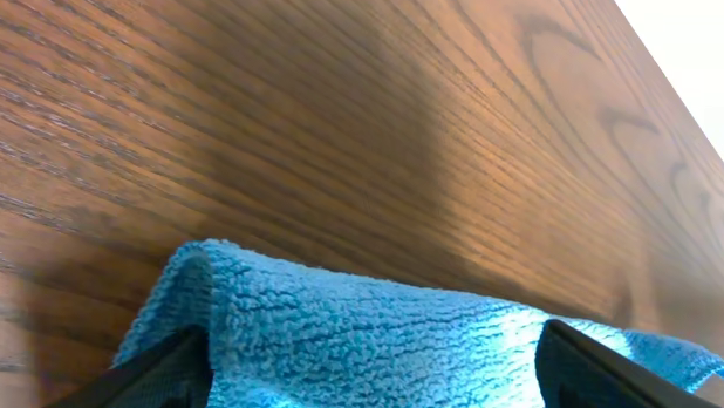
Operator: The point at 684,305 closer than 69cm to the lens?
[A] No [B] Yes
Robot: [B] Yes
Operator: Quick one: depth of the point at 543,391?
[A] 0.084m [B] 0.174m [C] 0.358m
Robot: [A] 0.084m
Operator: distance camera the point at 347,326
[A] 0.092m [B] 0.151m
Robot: [A] 0.092m
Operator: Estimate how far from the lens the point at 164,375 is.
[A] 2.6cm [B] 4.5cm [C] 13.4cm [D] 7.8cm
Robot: [D] 7.8cm
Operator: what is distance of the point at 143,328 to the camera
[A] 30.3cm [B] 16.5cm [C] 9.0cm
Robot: [C] 9.0cm
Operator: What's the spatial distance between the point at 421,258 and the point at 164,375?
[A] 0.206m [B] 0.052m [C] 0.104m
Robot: [C] 0.104m
